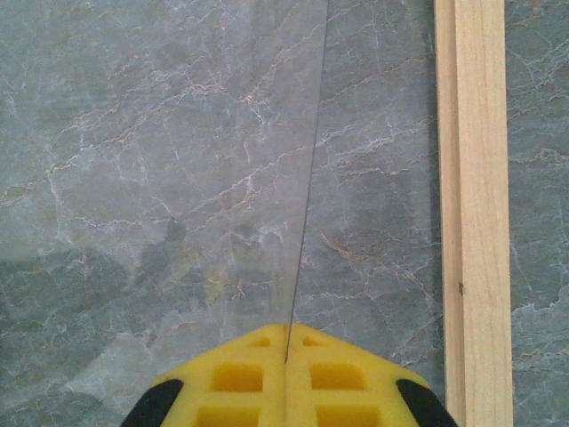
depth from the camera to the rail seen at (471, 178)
5.6 inches, roughly.
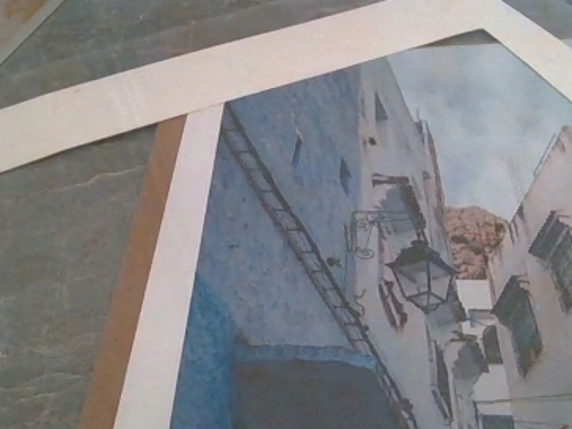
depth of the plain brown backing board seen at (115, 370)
7.7 inches, roughly.
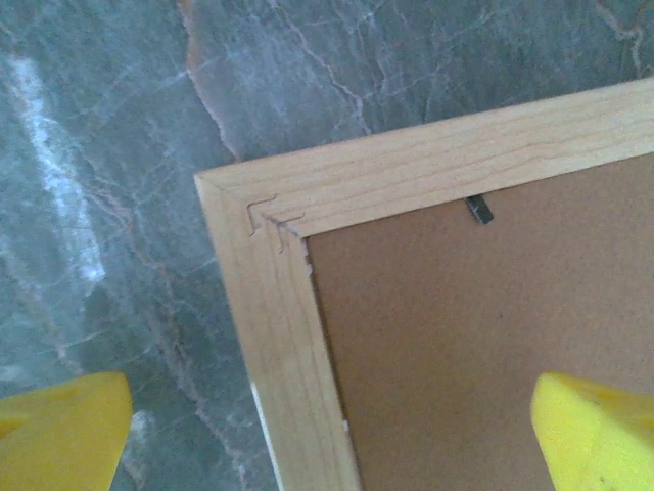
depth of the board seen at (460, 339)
4.9 inches, roughly.
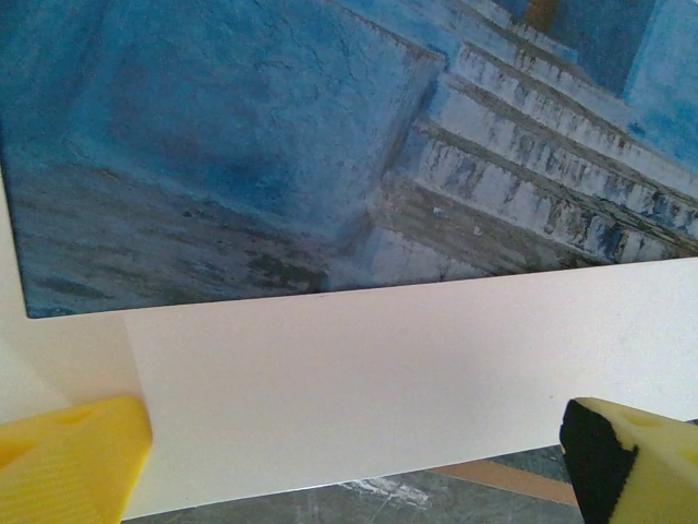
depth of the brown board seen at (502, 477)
4.7 inches, roughly.
